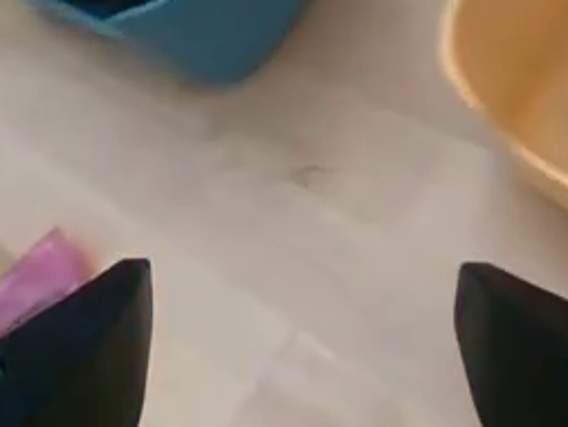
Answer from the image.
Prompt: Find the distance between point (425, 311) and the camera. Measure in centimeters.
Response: 26.4 cm.

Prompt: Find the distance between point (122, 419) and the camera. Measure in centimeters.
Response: 8.9 cm.

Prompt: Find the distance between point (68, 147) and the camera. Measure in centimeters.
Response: 34.9 cm.

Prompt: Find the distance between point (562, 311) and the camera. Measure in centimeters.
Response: 9.0 cm.

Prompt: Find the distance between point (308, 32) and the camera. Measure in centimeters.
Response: 32.5 cm.

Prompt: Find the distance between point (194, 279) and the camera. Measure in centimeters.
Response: 30.0 cm.

